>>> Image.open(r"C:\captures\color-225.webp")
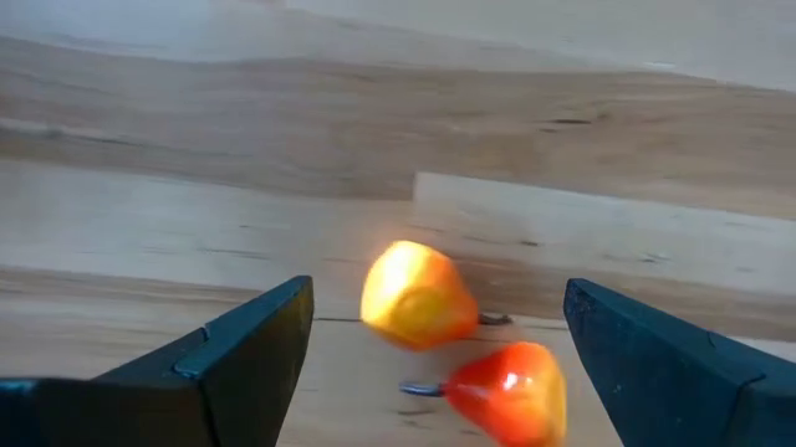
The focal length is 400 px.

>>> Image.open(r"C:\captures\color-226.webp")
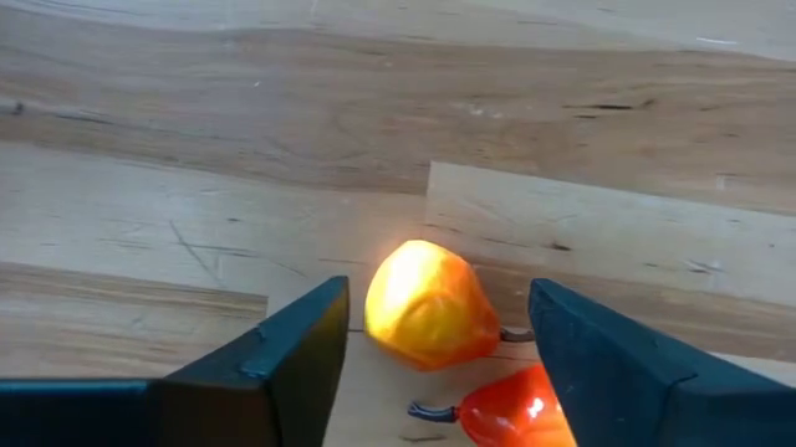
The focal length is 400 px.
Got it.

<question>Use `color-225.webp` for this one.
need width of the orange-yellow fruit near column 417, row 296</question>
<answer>3.4 centimetres</answer>
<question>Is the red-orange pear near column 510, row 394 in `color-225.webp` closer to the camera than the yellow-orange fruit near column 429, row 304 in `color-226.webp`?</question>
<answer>no</answer>
